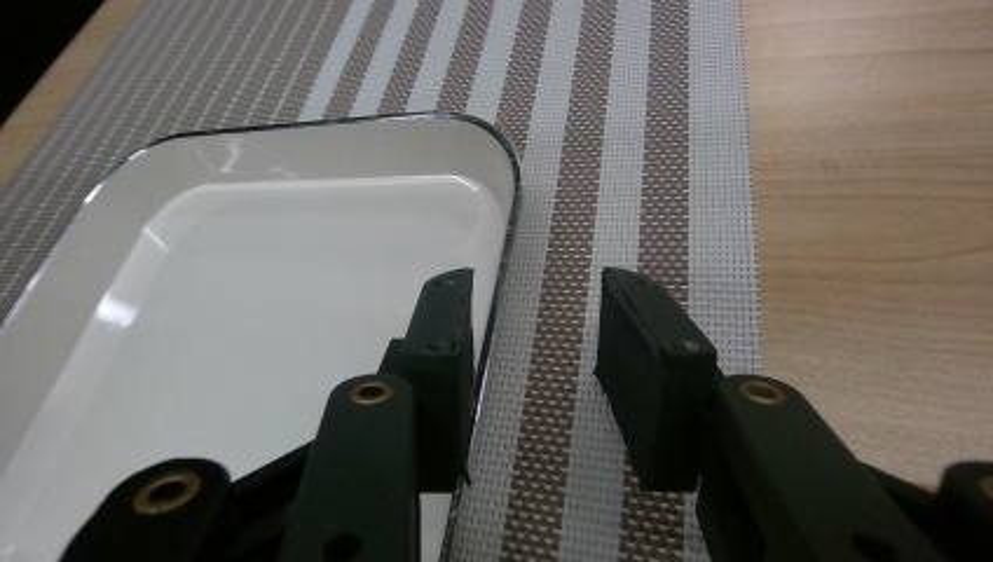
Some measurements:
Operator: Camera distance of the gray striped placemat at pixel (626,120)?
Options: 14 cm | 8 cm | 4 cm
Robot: 14 cm
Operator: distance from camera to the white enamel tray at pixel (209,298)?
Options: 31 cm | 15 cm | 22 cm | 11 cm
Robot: 15 cm
